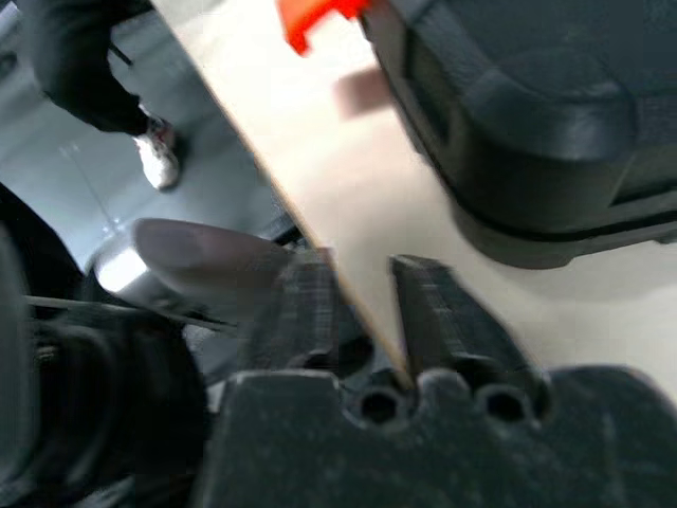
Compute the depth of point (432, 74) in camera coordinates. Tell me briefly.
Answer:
It's roughly 9.7cm from the lens.
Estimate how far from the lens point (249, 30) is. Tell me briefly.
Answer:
Somewhere near 24.1cm.
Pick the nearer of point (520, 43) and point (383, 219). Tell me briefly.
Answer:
Point (520, 43) is the nearer one.
